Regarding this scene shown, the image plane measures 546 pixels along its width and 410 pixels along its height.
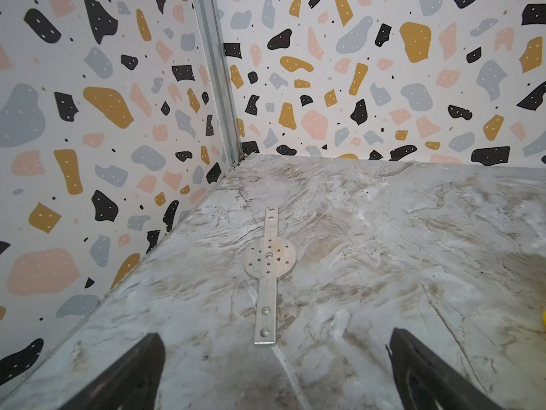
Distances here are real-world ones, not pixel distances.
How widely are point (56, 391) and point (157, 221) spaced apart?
24.4 cm

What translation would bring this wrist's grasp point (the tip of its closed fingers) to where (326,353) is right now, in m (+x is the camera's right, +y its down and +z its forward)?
(0.044, 0.062, 0.097)

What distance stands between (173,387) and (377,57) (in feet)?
1.710

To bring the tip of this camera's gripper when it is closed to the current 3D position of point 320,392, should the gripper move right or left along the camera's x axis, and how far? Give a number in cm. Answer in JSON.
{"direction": "right", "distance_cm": 3.5}

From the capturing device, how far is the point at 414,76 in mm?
412

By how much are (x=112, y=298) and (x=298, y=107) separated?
0.447m

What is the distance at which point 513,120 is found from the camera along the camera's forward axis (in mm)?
395

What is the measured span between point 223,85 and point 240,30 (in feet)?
0.326

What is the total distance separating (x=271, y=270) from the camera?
0.261 meters

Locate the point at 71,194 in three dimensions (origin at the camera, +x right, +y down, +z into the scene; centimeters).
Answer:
(-24.3, -1.2, 28.3)

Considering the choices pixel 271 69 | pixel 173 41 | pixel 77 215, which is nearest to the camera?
pixel 77 215

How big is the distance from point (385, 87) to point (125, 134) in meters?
0.445

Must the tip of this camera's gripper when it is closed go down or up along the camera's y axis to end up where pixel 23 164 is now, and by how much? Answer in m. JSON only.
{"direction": "up", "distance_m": 0.094}

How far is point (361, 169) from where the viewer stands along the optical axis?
44.2 centimetres

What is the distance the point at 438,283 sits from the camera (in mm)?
231

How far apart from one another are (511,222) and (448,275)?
0.465ft

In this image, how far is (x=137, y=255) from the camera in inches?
14.48

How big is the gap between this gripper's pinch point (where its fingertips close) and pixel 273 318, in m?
0.130

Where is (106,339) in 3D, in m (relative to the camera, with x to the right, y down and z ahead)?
(-0.161, 0.122, 0.222)

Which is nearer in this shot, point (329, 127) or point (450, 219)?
point (450, 219)

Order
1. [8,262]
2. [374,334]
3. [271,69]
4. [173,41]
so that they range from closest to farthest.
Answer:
[374,334] < [8,262] < [173,41] < [271,69]

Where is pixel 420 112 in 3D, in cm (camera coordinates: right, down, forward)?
(27.9, -16.1, 43.5)

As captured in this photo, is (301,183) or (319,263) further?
(301,183)

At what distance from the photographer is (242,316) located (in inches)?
8.88

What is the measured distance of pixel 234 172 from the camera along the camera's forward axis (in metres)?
0.486

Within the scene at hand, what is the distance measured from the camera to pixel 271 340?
198mm

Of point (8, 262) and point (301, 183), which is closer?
point (8, 262)
